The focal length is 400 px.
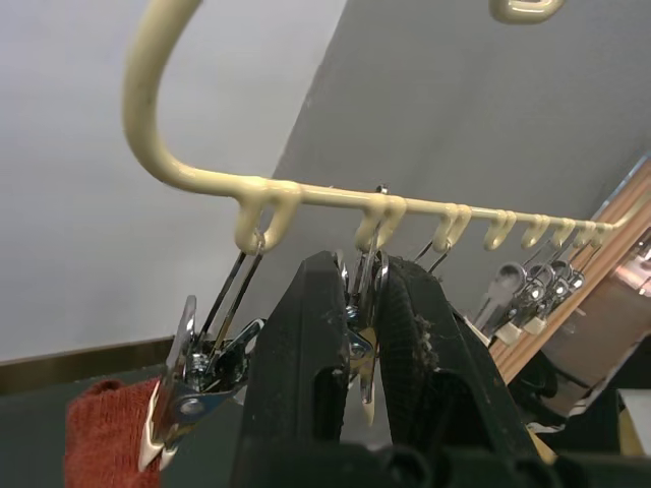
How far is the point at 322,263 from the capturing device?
0.091 m

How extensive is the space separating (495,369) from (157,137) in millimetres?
79

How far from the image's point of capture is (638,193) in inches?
16.86

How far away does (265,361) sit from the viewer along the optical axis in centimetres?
6.6

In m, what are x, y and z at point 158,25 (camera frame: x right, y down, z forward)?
(-0.031, -0.041, 0.075)

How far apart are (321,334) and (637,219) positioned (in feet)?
1.634

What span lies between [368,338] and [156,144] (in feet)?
0.219

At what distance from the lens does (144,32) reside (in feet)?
0.249

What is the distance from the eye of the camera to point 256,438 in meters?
0.055

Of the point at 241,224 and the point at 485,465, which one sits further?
the point at 241,224

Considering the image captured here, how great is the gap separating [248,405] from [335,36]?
3.112ft

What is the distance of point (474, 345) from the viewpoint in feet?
0.234

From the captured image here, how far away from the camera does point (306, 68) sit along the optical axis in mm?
893

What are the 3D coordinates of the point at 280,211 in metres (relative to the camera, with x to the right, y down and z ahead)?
(-0.010, -0.007, 0.094)

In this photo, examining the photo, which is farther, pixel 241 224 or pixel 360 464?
pixel 241 224

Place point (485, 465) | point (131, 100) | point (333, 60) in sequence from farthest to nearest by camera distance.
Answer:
point (333, 60) > point (131, 100) > point (485, 465)

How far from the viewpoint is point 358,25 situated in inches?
33.28

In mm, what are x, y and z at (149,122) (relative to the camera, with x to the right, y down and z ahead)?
(-36, -25, 82)

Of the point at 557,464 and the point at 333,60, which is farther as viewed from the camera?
the point at 333,60

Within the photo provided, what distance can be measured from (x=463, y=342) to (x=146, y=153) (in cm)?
7.2

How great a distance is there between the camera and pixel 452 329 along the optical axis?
72 mm

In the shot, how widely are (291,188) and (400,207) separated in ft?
0.112

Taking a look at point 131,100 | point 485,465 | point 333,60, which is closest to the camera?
point 485,465
